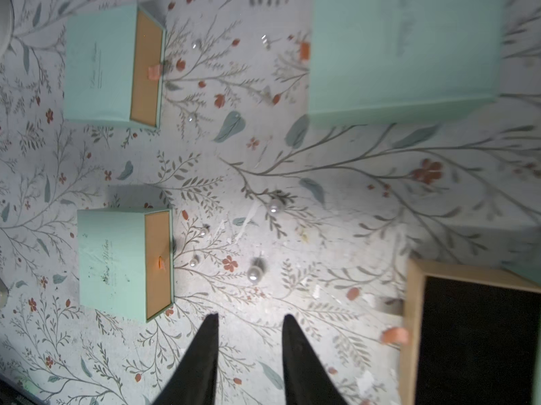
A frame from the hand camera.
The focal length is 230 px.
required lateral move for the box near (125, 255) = left
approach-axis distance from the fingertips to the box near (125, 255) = 9.9 cm
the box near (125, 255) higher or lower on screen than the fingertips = higher
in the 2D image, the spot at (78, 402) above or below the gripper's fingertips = below
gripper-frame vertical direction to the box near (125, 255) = down
